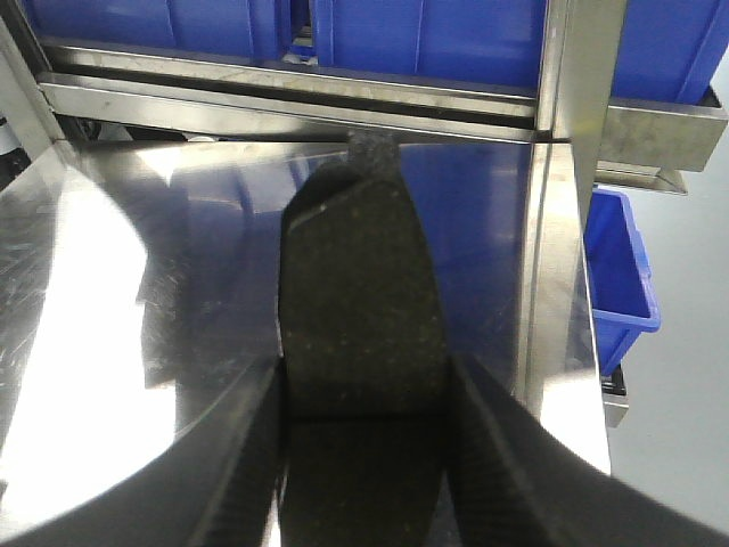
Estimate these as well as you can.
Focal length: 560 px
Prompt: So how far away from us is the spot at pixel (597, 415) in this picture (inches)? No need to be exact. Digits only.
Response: 14

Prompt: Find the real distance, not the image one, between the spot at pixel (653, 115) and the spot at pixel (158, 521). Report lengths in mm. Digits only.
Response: 665

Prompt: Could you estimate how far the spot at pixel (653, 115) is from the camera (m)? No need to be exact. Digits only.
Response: 0.61

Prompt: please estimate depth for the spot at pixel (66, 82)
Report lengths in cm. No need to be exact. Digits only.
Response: 67

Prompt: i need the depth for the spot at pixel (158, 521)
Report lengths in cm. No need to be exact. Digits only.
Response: 6

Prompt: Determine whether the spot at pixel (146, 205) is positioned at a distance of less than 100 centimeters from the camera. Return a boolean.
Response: true

